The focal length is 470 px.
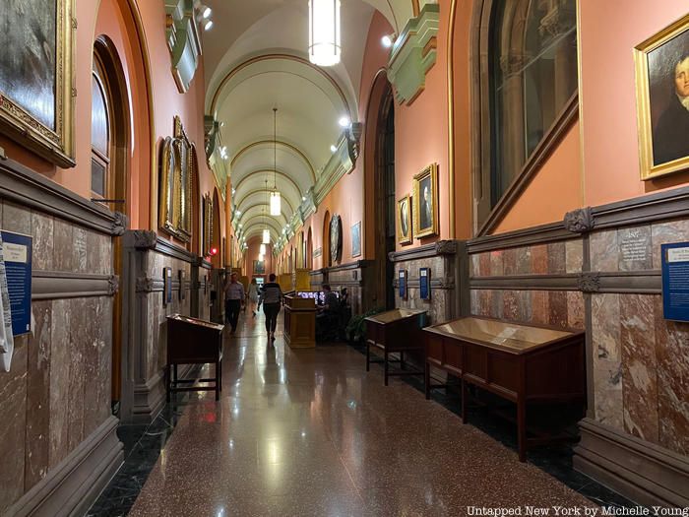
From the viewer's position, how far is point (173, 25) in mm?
5820

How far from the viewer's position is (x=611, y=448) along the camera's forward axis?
3062mm

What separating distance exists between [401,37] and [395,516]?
613cm

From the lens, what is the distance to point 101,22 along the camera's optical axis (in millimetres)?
4062

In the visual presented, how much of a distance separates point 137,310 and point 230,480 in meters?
2.17

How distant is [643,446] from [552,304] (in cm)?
144

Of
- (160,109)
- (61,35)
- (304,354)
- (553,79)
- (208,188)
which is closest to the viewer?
(61,35)

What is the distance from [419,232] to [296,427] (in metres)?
3.39

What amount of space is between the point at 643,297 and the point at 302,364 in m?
5.65

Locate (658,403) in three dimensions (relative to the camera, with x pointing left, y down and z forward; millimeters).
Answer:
(-1850, 851, 2783)

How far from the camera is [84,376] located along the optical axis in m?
3.06

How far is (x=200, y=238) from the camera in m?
9.22

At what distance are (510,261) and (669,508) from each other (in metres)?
2.53

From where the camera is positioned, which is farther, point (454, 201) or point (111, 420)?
point (454, 201)

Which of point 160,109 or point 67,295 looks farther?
point 160,109

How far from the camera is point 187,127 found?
770 cm

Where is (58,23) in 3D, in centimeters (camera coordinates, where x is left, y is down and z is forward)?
(154, -126, 254)

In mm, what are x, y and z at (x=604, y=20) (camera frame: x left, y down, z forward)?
(-1767, -1617, 3211)

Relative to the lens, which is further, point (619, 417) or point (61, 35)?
point (619, 417)

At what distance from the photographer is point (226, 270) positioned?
16641 millimetres

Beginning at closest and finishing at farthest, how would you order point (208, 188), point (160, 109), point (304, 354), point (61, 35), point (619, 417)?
point (61, 35) → point (619, 417) → point (160, 109) → point (304, 354) → point (208, 188)

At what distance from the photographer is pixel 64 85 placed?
2.62 m

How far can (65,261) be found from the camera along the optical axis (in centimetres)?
274
